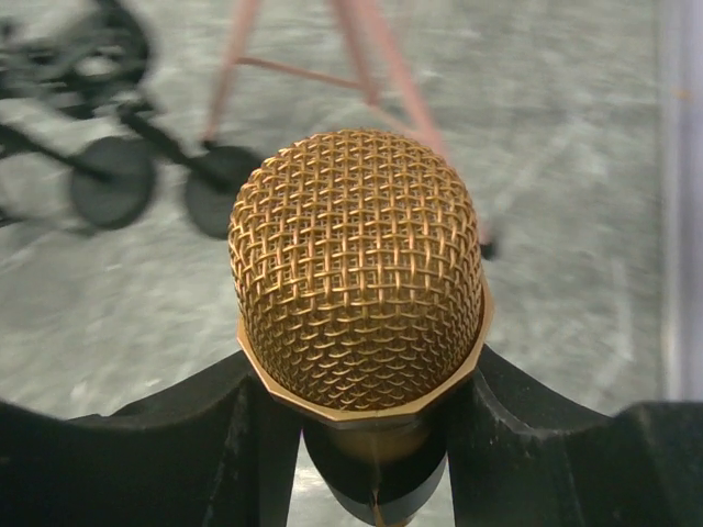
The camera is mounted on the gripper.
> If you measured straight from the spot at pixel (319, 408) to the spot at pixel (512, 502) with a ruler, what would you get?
4.0 cm
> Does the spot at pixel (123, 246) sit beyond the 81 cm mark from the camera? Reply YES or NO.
NO
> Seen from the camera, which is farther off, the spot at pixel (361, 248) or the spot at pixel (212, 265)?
the spot at pixel (212, 265)
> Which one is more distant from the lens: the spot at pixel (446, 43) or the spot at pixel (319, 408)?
the spot at pixel (446, 43)
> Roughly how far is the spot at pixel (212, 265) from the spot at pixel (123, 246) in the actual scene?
11.5 cm
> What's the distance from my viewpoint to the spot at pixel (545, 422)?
6.5 cm
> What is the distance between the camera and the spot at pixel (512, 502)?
6.0 cm
